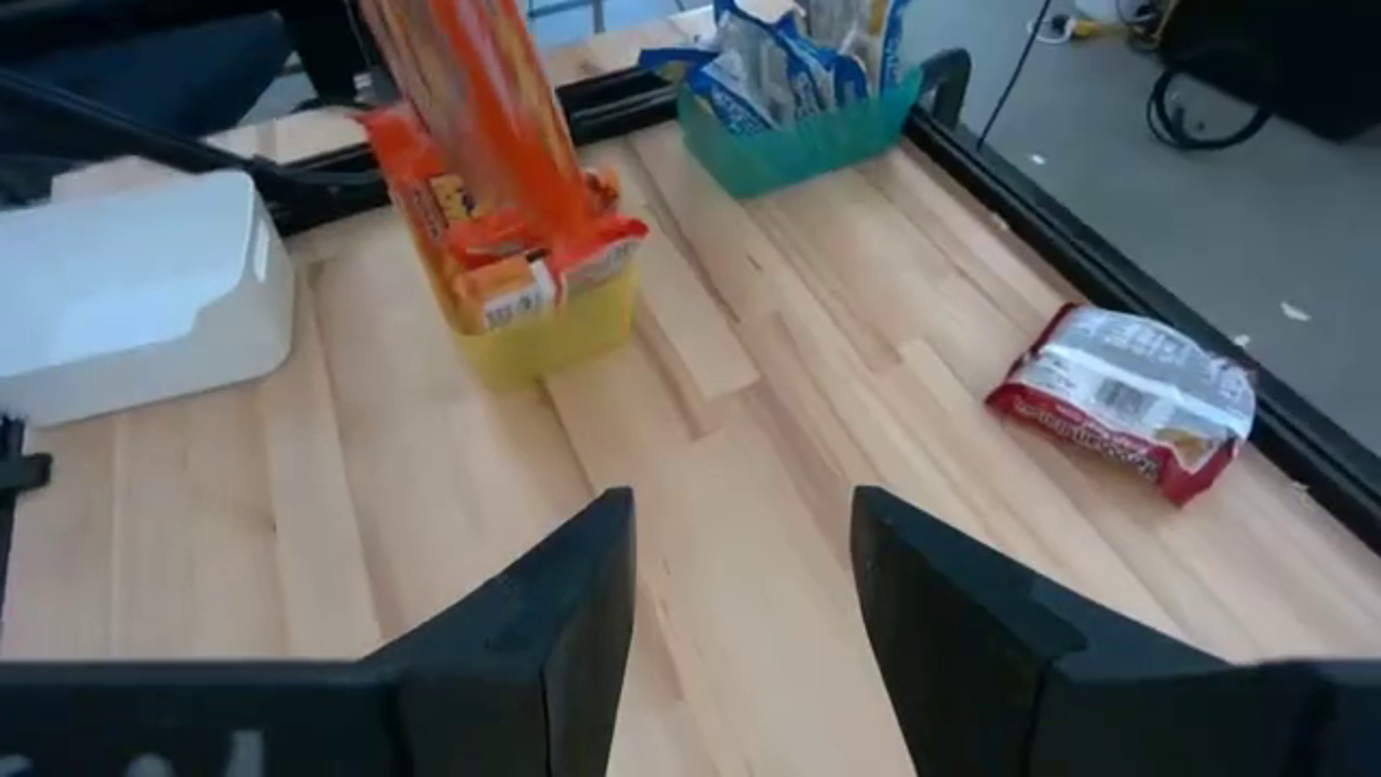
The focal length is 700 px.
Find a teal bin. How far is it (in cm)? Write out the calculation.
Position in the image: (760, 162)
Edge pixels: (686, 145), (897, 130)
Size in pixels = √((897 − 686)² + (145 − 130)²) = 212 px
True size ≈ 18.2 cm
Depth = focal length × true size / size in pixels = 700 × 18.2 / 212 = 60.1 cm
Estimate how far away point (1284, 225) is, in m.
1.71
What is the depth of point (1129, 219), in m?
1.75
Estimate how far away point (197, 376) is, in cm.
47.4
